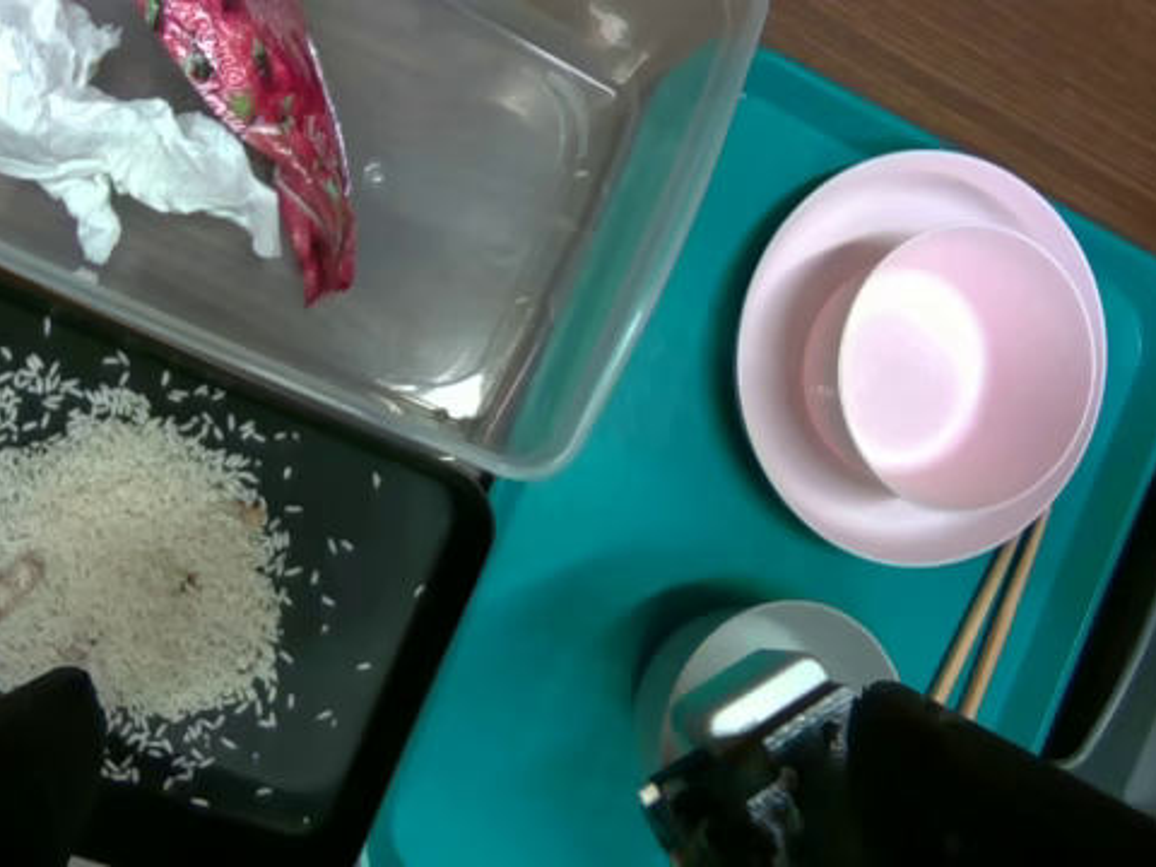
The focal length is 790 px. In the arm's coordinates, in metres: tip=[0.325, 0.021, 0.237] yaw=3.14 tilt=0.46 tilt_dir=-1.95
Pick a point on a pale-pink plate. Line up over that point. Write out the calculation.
Pale-pink plate: pixel (918, 191)
Where the gripper would land: (375, 495)
Gap right in the image ≈ 0.242 m
Gap up in the image ≈ 0.137 m
Image right, in the arm's axes = (cos(yaw), sin(yaw)) = (cos(3.14), sin(3.14)) = (-1.000, 0.002)
Image up, in the arm's axes = (-sin(yaw), cos(yaw)) = (-0.002, -1.000)
Move = gap right × image right + gap up × image up = 0.242 × (-1.000, 0.002) + 0.137 × (-0.002, -1.000) = (-0.242, -0.137) m
Target = tip + move = (0.325, 0.021) + (-0.242, -0.137) = (0.083, -0.116) m
Length of the move = √((-0.242)² + (-0.137)²) = 0.278 m
Lined up before the move (within 0.02 m)? 0.278 ≥ 0.02, so no
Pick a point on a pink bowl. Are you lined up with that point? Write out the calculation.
Pink bowl: pixel (966, 381)
Where the gripper would land: (375, 495)
Gap right in the image ≈ 0.275 m
Gap up in the image ≈ 0.051 m
Image right, in the arm's axes = (cos(yaw), sin(yaw)) = (cos(3.14), sin(3.14)) = (-1.000, 0.002)
Image up, in the arm's axes = (-sin(yaw), cos(yaw)) = (-0.002, -1.000)
Move = gap right × image right + gap up × image up = 0.275 × (-1.000, 0.002) + 0.051 × (-0.002, -1.000) = (-0.275, -0.050) m
Target = tip + move = (0.325, 0.021) + (-0.275, -0.050) = (0.050, -0.029) m
Length of the move = √((-0.275)² + (-0.050)²) = 0.280 m
Lined up (within 0.02 m)? 0.280 ≥ 0.02, so no
